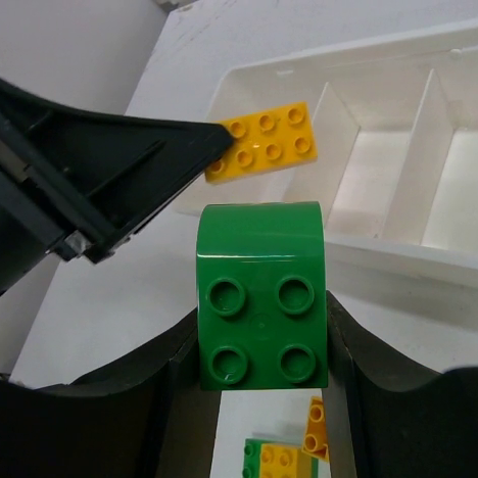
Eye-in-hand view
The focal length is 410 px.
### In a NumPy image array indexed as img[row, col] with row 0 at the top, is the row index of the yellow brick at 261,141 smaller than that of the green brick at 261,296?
yes

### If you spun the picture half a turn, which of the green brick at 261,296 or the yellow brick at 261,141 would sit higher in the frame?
the green brick

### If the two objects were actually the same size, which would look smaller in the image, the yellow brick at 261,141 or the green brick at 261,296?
the yellow brick

